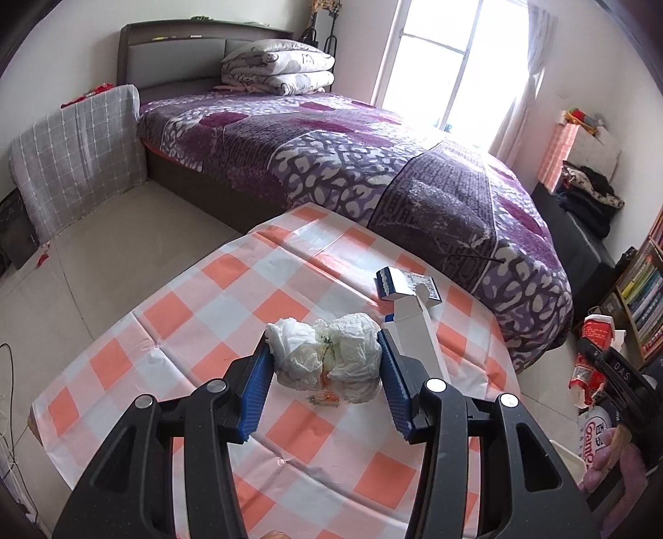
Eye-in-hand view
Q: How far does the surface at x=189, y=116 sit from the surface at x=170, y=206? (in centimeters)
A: 36.7cm
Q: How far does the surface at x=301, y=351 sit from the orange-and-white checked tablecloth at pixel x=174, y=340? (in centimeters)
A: 25.1cm
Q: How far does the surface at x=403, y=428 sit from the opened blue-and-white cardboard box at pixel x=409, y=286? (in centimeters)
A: 33.2cm
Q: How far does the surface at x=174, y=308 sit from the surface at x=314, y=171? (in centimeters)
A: 40.7cm
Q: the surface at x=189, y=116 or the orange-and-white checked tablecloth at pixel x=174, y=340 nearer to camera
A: the orange-and-white checked tablecloth at pixel x=174, y=340
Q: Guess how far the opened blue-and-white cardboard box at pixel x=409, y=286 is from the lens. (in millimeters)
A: 380mm
